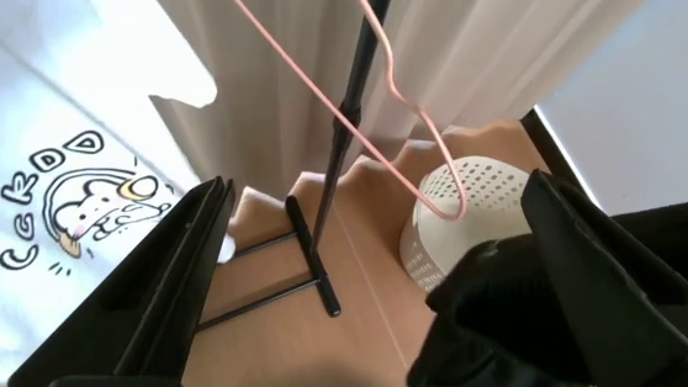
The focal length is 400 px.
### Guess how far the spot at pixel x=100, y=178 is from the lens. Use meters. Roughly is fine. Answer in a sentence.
The camera is separated from the spot at pixel x=100, y=178 by 0.46 meters.

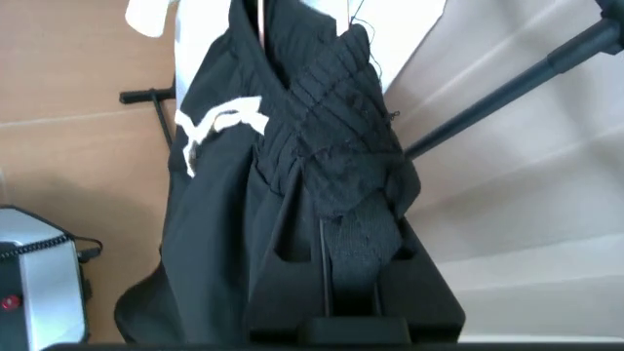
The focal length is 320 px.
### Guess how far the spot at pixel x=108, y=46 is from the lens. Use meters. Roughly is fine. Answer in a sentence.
The camera is separated from the spot at pixel x=108, y=46 by 1.29 meters.

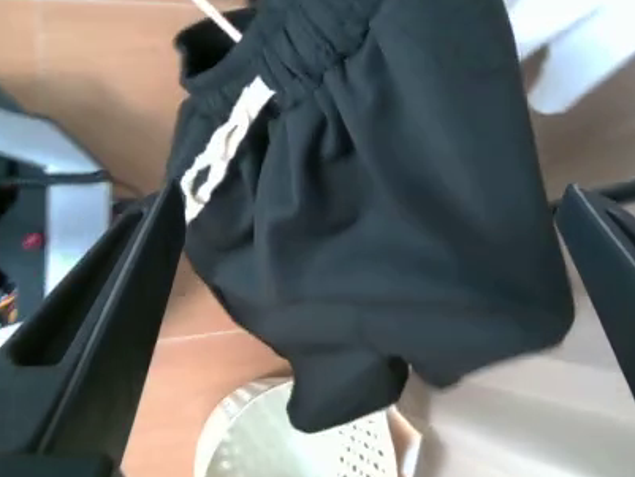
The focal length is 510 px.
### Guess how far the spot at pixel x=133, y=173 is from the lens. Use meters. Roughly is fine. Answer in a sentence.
The camera is separated from the spot at pixel x=133, y=173 by 1.22 meters.

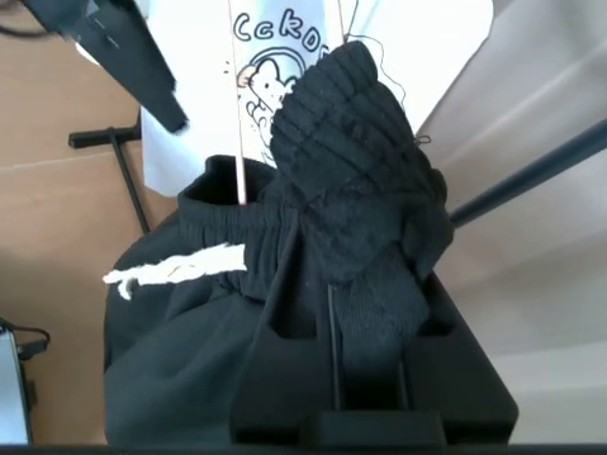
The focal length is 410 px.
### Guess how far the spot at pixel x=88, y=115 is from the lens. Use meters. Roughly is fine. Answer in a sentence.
The camera is separated from the spot at pixel x=88, y=115 by 1.30 meters.

